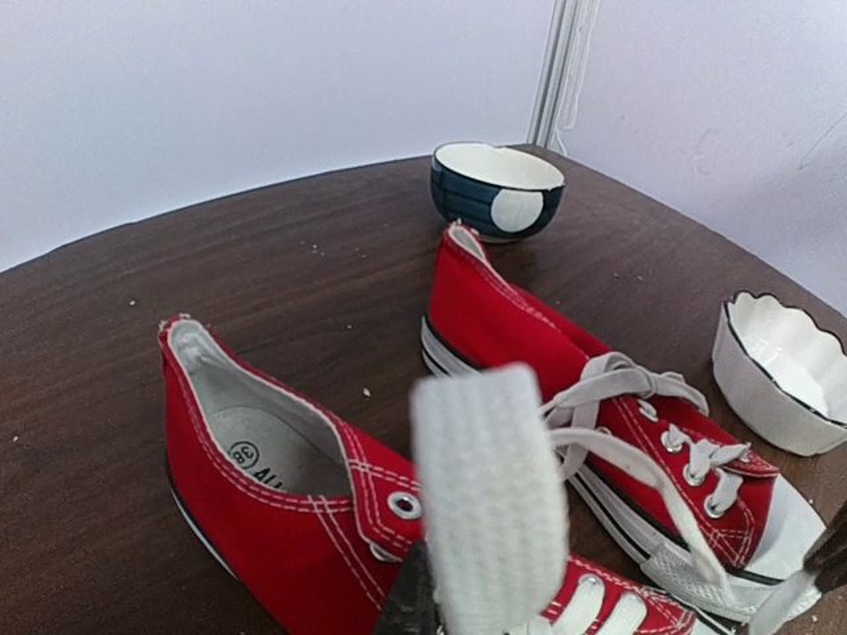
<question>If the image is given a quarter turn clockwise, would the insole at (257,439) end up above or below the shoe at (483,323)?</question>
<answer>above</answer>
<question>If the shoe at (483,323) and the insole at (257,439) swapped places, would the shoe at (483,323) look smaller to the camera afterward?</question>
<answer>no</answer>
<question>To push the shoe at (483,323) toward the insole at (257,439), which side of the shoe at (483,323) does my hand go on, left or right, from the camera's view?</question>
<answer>right</answer>
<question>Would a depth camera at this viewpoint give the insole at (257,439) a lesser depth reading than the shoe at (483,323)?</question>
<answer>yes</answer>
